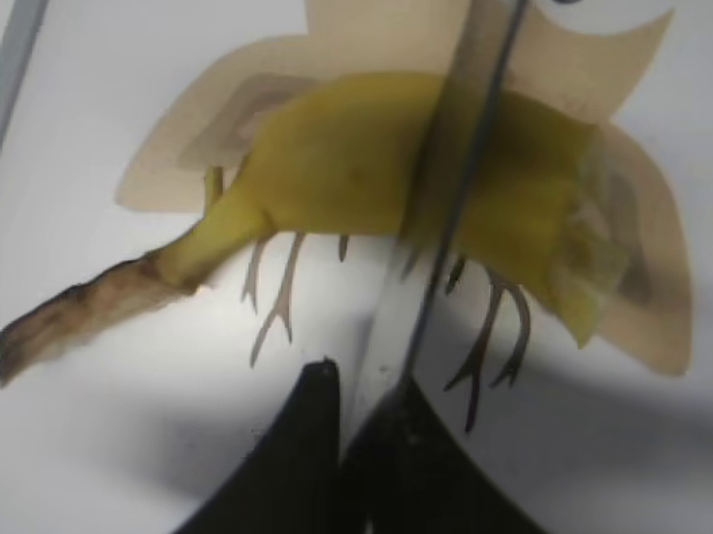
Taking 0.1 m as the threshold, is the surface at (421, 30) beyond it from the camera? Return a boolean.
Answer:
true
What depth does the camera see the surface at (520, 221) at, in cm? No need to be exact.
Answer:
roughly 14 cm
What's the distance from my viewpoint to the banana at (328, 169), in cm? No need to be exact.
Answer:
roughly 14 cm
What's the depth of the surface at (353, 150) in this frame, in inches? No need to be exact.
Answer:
roughly 5 in
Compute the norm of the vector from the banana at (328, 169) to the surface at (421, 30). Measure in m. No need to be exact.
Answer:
roughly 0.05 m
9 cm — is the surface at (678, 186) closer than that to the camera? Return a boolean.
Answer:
false
